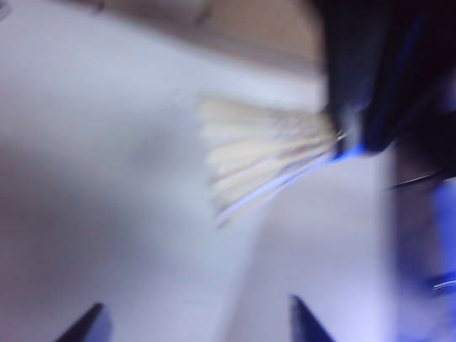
On which side, left or right, of the fingers is the shuttlecock?
Going by the photo, right.

remaining TCP advance to the shuttlecock in cm?
Approximately 9.2 cm.

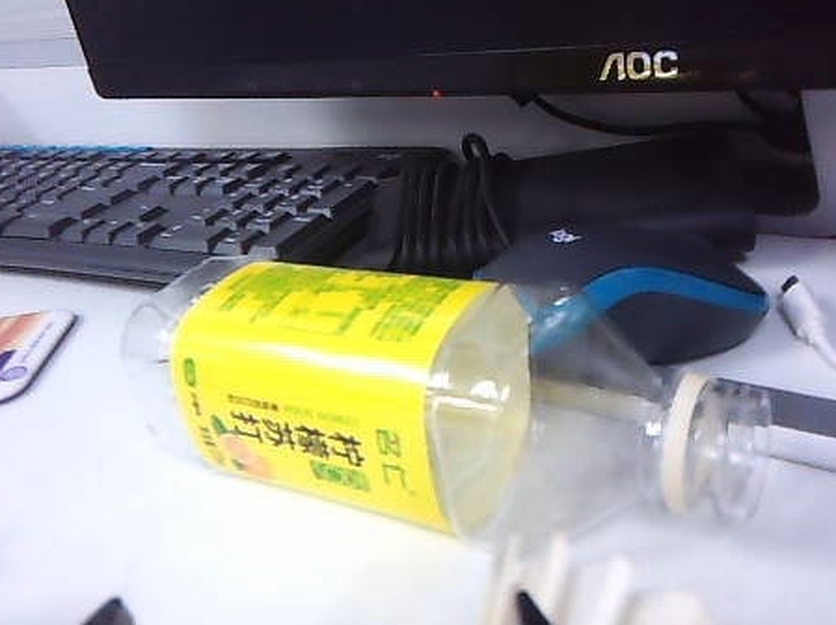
On which side, left or right, of the fingers is the keyboard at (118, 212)?
Going by the photo, left.

remaining TCP advance to the yellow-labelled bottle in cm?
Approximately 8.8 cm.

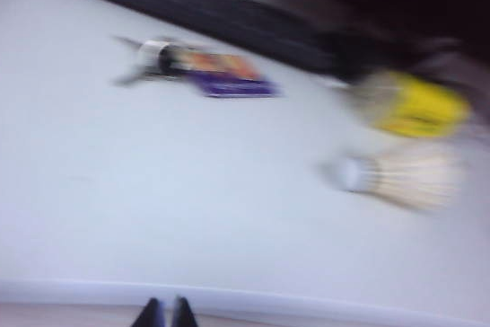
On which side, left or right, of the fingers is the shuttlecock?
Going by the photo, right.

remaining TCP advance to the yellow label in cm?
Approximately 34.4 cm.

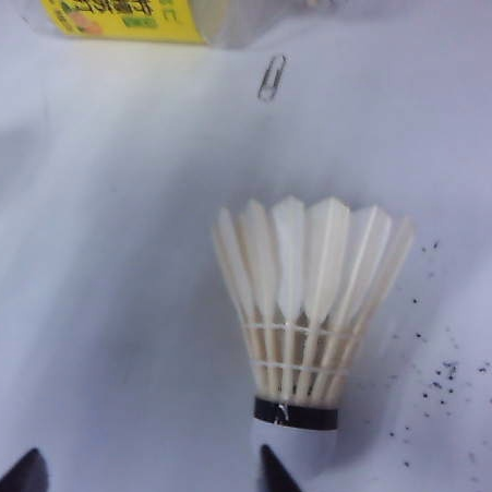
On which side, left or right, of the fingers is the yellow label?
Going by the photo, left.

remaining TCP advance to the yellow label in cm?
Approximately 21.7 cm.

